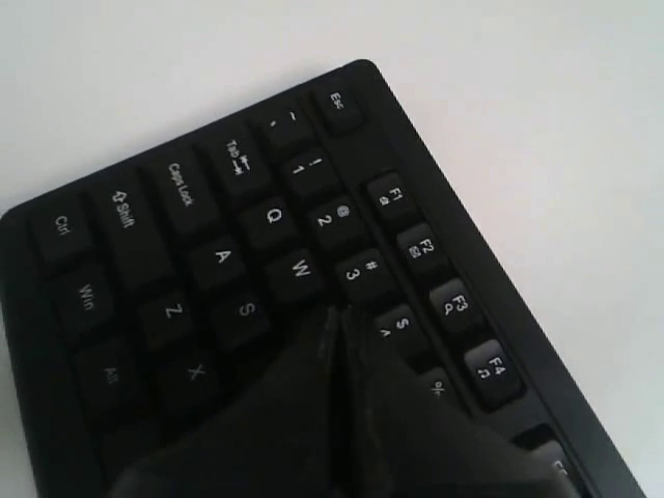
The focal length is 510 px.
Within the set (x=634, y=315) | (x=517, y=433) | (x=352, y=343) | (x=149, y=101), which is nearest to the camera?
(x=352, y=343)

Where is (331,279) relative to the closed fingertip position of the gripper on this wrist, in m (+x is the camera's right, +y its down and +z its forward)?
(-0.002, -0.018, 0.032)

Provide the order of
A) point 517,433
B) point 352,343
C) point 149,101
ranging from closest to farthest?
point 352,343 → point 517,433 → point 149,101

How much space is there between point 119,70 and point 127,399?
0.12 meters

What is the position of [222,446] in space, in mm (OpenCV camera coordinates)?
(-13, 26, 61)

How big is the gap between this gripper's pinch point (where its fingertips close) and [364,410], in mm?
48

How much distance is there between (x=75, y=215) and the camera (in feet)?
0.53

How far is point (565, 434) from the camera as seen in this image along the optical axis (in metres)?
0.14

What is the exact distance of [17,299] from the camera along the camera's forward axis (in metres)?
0.16

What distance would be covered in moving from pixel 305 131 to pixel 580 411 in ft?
0.38

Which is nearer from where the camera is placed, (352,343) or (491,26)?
(352,343)

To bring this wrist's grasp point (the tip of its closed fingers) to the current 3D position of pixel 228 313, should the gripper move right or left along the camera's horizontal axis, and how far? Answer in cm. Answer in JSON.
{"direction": "left", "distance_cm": 3.1}

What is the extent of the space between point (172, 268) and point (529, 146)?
0.433 ft

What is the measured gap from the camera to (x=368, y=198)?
16.1 centimetres

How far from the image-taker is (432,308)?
14.8 cm

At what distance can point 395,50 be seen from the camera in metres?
0.20

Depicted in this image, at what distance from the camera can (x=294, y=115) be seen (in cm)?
17.1

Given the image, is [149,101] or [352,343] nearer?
[352,343]

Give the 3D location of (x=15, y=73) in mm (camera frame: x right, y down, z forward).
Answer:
(-120, -59, 196)

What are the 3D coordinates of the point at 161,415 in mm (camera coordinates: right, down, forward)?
(-46, 51, 140)

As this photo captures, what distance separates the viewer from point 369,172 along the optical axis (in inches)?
6.49

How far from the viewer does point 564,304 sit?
0.17 meters

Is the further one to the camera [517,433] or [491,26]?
[491,26]

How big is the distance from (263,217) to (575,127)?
122mm

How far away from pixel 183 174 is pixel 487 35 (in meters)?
0.13

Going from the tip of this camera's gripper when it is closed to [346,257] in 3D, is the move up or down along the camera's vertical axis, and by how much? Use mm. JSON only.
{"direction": "up", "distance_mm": 25}

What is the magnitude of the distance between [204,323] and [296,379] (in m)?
0.07
